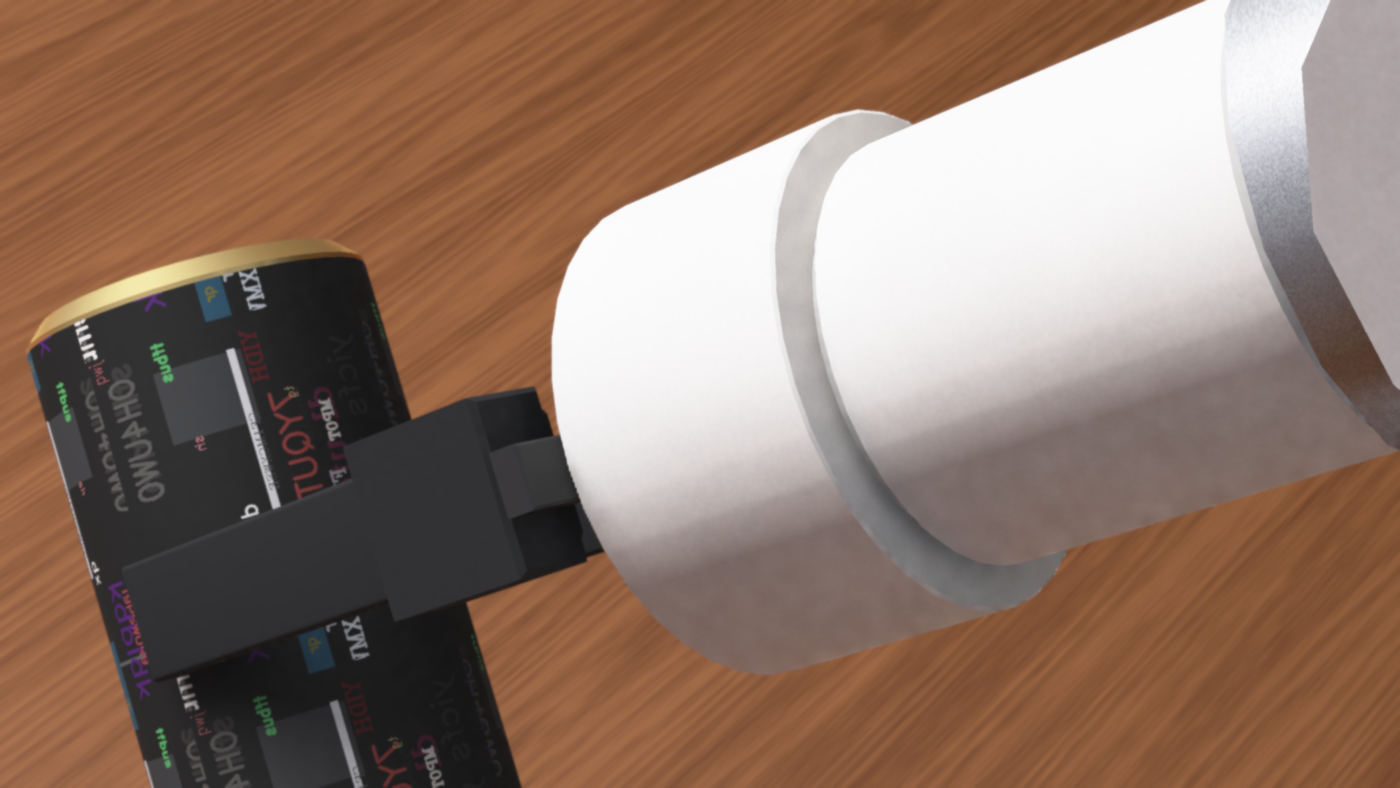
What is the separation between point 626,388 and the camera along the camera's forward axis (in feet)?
1.332

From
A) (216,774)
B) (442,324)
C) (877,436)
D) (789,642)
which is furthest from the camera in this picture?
(442,324)

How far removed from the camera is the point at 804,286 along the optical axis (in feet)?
1.301

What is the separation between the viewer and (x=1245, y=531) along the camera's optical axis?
40.07 inches

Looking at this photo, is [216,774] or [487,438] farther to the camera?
[216,774]

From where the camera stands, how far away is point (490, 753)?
0.495 meters

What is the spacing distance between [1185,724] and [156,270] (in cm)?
54.3

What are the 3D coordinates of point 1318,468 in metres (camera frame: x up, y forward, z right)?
(-0.010, 0.377, 0.087)

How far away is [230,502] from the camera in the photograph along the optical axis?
0.479 metres

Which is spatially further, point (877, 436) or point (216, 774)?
point (216, 774)

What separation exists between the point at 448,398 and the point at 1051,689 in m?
0.283

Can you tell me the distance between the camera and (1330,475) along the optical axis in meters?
1.043

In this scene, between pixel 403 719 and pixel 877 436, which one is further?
pixel 403 719

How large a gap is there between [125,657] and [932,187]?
0.628ft

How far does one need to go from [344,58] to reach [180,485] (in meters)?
0.843

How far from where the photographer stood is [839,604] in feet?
1.332

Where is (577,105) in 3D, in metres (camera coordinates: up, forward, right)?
(0.135, 1.263, -0.058)

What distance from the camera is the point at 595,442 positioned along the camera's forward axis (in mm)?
410

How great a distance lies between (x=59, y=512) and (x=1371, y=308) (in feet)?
2.542

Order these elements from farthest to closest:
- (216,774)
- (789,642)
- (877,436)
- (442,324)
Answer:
(442,324) → (216,774) → (789,642) → (877,436)

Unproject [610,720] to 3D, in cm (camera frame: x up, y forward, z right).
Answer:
(-11.4, 94.3, -3.1)

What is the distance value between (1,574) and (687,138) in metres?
0.391

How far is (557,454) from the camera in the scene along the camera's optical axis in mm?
413
